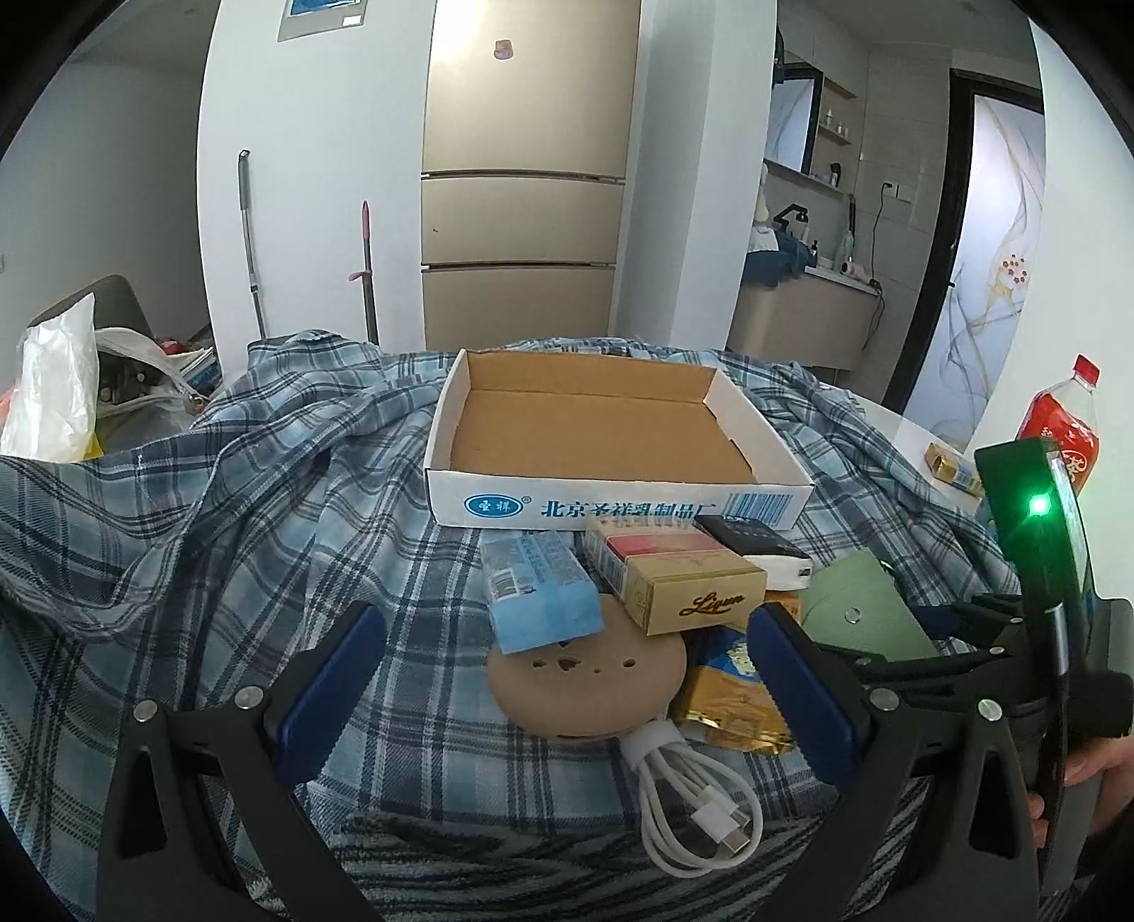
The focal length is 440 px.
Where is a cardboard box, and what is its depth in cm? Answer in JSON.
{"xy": [537, 440], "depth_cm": 33.2}
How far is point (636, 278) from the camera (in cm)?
154.4
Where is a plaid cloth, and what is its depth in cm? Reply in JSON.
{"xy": [203, 600], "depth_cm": 15.7}
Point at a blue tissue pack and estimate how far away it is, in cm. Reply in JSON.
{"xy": [541, 596], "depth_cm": 16.0}
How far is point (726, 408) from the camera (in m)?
0.38
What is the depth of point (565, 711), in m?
0.14
